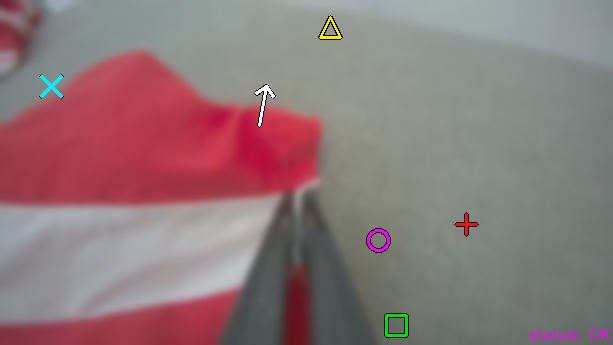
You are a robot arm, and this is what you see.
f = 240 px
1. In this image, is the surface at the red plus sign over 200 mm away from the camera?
no
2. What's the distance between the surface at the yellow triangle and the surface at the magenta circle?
200 mm
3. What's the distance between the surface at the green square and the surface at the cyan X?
321 mm
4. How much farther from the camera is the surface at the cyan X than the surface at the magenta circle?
95 mm
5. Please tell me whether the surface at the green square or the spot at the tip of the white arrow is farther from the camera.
the spot at the tip of the white arrow
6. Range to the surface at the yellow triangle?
209 mm
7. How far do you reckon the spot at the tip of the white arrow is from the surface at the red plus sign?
146 mm
